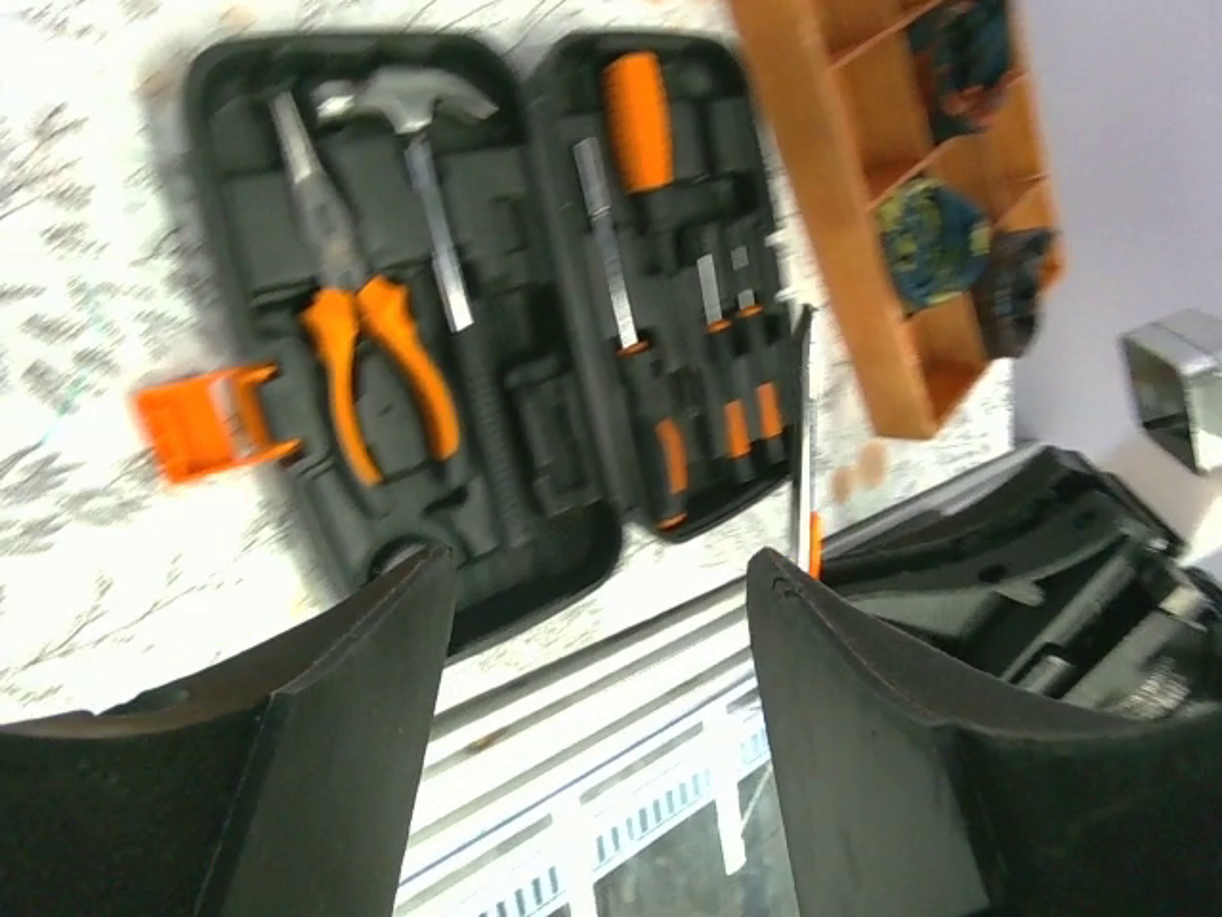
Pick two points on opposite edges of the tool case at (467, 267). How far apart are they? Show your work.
Real span ≈ 25.9 cm
Opposite edges: (467, 37), (467, 646)
Apparent span = 646 − 37 = 609 px
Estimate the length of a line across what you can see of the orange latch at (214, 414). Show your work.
Real span ≈ 3.5 cm
Opposite edges: (205, 375), (228, 468)
Apparent span = √((228 − 205)² + (468 − 375)²) = 96 px
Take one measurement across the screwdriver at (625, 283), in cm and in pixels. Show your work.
Real span ≈ 19.9 cm
Opposite edges: (594, 139), (677, 523)
Apparent span = √((677 − 594)² + (523 − 139)²) = 393 px
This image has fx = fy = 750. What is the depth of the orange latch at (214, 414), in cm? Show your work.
Depth = focal length × real span ÷ apparent span = 750 × 3.5 ÷ 96 = 27.3 cm
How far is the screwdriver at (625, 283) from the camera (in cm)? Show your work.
Depth = focal length × real span ÷ apparent span = 750 × 19.9 ÷ 393 = 38.0 cm
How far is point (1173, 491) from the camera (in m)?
0.244
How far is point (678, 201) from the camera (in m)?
0.397
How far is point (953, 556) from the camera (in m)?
0.267
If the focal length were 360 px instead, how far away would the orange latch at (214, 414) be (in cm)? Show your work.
Depth = focal length × real span ÷ apparent span = 360 × 3.5 ÷ 96 = 13.1 cm
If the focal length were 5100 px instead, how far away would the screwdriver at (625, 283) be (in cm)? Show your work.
Depth = focal length × real span ÷ apparent span = 5100 × 19.9 ÷ 393 = 258.2 cm
